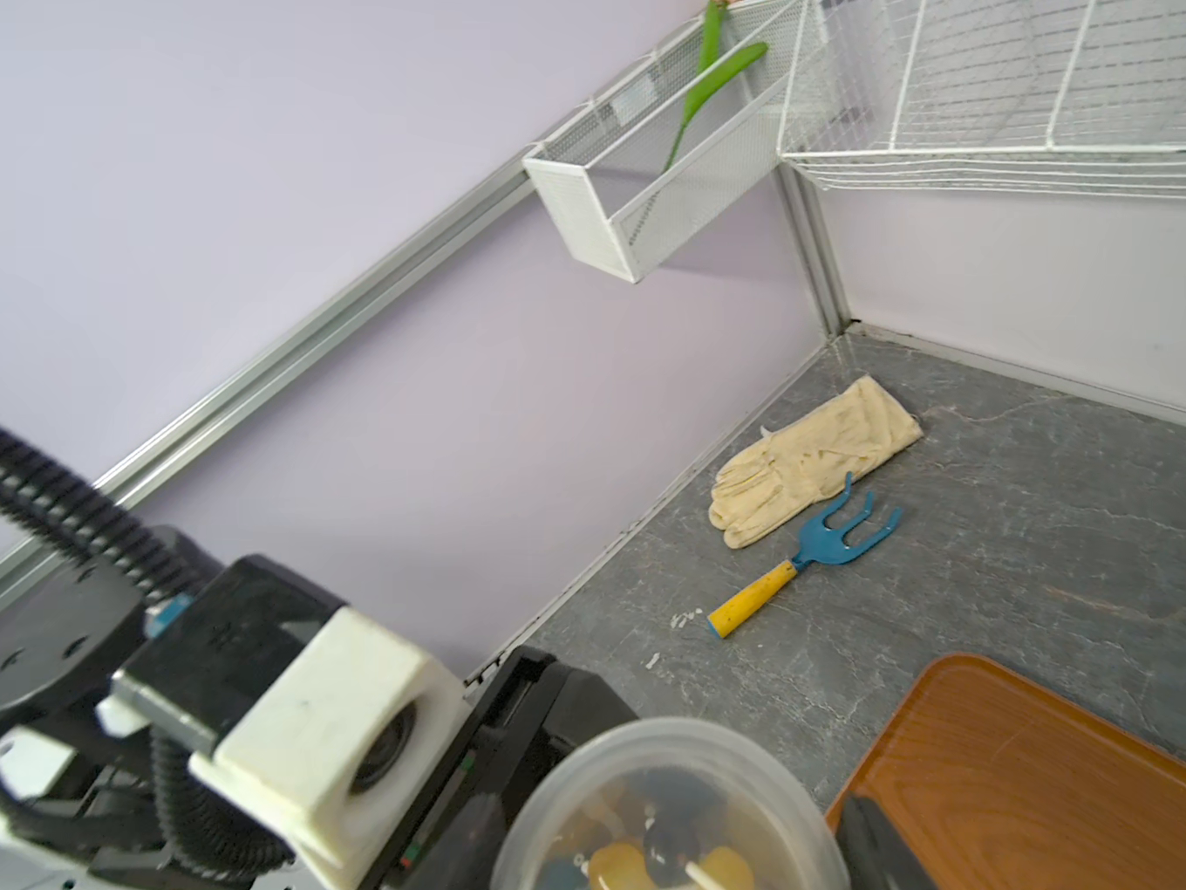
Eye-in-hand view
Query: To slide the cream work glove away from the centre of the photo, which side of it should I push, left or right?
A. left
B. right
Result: A
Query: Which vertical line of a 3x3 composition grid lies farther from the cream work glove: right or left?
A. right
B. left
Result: B
